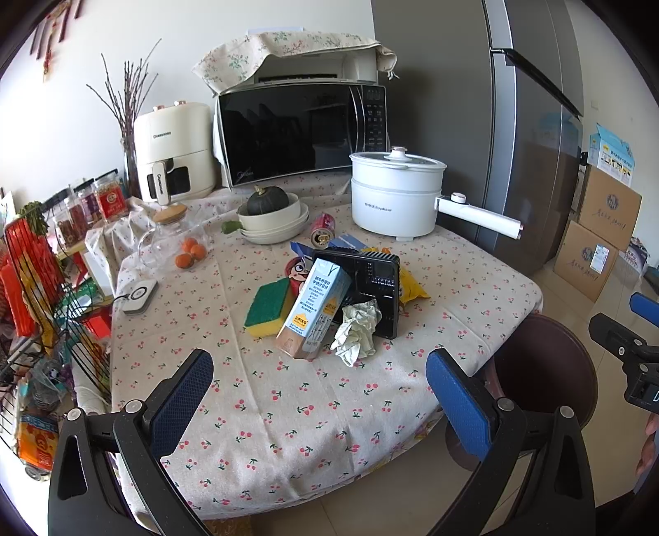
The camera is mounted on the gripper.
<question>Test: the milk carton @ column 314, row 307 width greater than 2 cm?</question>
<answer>Yep</answer>
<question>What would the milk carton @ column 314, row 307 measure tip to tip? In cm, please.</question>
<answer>Looks like 11.8 cm.</answer>
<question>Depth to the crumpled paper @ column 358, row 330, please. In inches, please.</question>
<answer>The depth is 11.3 in.</answer>
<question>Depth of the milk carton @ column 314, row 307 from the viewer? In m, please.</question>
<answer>Approximately 0.285 m.</answer>
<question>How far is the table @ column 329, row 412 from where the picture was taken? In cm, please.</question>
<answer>I'd estimate 24.9 cm.</answer>
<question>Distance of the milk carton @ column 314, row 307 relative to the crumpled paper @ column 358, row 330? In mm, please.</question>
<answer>Roughly 57 mm.</answer>
